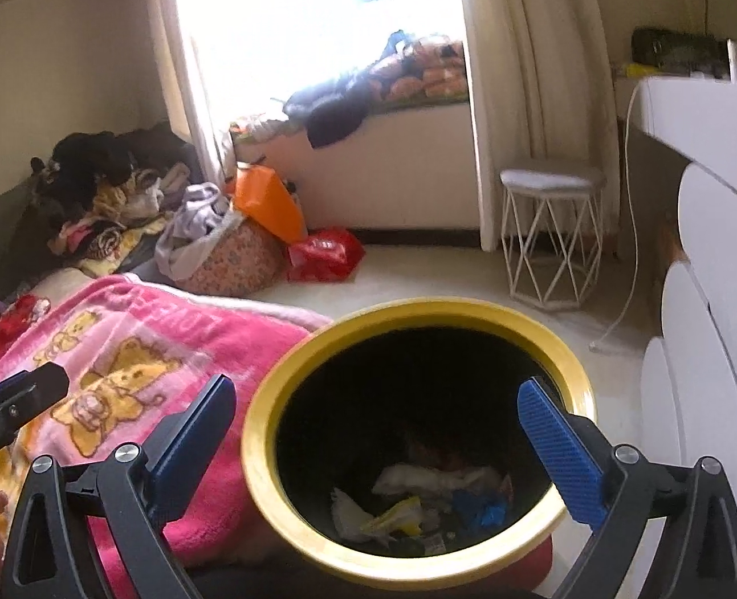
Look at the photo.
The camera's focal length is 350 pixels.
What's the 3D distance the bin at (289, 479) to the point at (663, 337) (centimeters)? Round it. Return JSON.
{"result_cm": 77}

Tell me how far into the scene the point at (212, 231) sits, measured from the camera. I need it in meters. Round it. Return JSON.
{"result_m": 1.45}

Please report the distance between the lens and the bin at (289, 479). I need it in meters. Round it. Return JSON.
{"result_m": 0.25}

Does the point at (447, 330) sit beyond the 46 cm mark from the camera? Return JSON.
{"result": false}

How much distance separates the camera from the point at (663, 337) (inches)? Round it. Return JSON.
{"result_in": 22}

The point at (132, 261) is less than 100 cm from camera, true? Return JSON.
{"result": false}

